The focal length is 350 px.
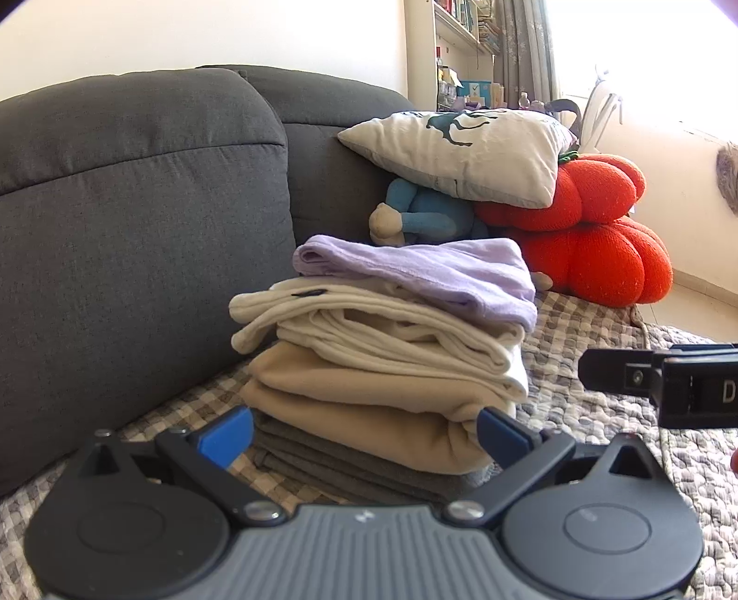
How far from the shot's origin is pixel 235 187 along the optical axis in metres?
0.38

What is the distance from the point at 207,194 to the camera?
0.35 meters

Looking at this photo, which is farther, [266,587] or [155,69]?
[155,69]

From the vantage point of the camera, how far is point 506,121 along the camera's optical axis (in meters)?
0.53

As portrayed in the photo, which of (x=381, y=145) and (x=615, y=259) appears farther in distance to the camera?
(x=381, y=145)

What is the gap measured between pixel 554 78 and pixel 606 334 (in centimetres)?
184.5

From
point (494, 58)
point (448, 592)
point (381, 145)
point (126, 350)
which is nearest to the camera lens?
point (448, 592)

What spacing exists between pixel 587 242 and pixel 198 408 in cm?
59.8

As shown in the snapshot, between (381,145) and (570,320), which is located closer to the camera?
(570,320)

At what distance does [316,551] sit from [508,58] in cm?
237.1

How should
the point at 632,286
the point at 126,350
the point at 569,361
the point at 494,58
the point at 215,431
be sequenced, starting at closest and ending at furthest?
the point at 215,431 → the point at 126,350 → the point at 569,361 → the point at 632,286 → the point at 494,58

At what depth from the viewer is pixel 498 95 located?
5.553 ft

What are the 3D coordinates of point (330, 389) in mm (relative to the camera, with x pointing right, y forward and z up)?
(-25, 217, -57)

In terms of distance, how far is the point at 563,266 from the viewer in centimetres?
50.0

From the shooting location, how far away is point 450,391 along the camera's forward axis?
0.615ft

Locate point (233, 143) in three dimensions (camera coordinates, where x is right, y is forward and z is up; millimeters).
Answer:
(-172, 392, 204)

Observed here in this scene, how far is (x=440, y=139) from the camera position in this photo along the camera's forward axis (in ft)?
1.74

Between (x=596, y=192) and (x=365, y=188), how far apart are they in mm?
392

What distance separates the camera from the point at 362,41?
91.7 cm

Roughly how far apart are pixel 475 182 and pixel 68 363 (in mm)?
559

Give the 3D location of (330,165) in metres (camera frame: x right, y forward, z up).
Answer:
(-0.064, 0.557, 0.229)

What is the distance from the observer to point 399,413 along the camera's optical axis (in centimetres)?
21.0

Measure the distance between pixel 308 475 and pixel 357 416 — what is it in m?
0.08
